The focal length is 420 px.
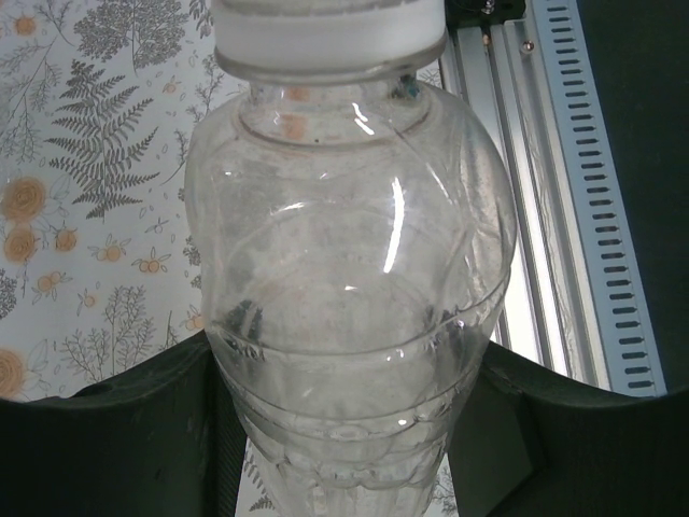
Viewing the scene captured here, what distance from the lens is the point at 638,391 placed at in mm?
313

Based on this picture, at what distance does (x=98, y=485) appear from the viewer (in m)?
0.060

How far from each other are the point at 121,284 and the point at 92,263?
0.032m

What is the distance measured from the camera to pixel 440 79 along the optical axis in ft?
1.217

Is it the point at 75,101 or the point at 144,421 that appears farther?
the point at 75,101

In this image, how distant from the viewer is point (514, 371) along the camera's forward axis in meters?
0.085

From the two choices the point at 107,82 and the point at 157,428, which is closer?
the point at 157,428

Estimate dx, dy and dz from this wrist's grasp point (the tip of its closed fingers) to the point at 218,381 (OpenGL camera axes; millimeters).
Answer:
(-32, -12, 45)

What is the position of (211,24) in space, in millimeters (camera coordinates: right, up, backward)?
(-120, 220, -391)

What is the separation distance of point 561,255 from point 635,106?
15.3 cm

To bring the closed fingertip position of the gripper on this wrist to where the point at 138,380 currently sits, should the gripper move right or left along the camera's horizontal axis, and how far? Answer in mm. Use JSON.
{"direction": "left", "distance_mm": 40}

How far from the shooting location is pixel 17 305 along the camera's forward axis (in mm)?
342

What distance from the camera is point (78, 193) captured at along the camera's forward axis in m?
0.360

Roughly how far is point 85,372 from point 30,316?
0.222ft

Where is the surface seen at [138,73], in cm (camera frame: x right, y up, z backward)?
(-18.5, 17.0, -38.2)

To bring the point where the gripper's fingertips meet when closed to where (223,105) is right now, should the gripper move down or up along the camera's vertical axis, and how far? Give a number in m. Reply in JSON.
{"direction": "up", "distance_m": 0.154}

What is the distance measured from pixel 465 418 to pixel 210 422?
0.062 metres

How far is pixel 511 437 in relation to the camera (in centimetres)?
7.2

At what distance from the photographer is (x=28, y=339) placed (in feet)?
1.102

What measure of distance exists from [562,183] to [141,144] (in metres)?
0.362

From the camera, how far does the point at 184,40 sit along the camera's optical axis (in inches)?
15.27

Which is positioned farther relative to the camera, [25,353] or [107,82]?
[107,82]

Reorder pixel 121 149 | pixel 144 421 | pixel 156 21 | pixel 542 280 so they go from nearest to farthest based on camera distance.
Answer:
pixel 144 421 → pixel 542 280 → pixel 121 149 → pixel 156 21

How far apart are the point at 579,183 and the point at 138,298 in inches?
14.75

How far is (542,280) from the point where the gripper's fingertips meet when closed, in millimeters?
243

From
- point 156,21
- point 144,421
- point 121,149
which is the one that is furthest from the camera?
point 156,21

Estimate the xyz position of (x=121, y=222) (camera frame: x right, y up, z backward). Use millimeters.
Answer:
(-185, 31, -354)
